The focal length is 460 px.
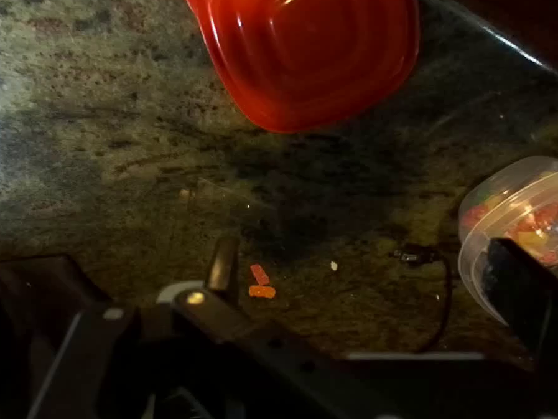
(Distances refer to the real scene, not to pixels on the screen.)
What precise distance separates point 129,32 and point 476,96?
290 mm

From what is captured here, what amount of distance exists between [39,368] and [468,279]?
45.9cm

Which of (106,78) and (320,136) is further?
(320,136)

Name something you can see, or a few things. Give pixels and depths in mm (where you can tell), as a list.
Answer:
- dark speckled counter (90, 143): 391 mm
- cable (446, 305)
- red lid (307, 48): 351 mm

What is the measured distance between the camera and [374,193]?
0.45 meters

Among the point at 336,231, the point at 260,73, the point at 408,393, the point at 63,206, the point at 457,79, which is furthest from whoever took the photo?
the point at 336,231

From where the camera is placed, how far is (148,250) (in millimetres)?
466

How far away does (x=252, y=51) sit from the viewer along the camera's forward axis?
34.6 cm

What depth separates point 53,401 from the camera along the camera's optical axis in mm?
82

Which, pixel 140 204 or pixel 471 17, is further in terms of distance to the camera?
pixel 140 204

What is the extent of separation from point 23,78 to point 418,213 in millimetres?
374

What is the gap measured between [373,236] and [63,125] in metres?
0.31

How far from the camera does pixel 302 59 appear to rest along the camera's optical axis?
355 millimetres

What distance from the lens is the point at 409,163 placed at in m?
0.43

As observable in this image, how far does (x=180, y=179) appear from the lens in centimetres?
42.0

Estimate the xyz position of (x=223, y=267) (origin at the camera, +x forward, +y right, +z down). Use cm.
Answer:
(13.5, -1.7, 1.7)

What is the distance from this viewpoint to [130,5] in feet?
1.09

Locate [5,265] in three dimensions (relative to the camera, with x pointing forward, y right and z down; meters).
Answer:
(0.454, -0.273, 0.056)
